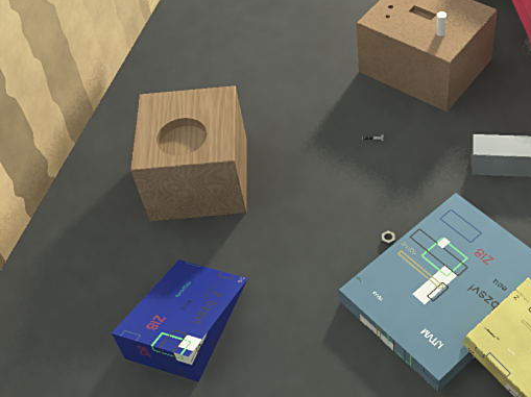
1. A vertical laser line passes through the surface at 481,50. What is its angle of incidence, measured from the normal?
90°
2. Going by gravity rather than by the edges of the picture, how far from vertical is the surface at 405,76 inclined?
0°
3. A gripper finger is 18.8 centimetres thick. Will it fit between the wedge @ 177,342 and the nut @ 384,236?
no
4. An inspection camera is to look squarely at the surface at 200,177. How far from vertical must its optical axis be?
90°
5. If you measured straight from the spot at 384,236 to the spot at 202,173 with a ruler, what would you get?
14.4 centimetres
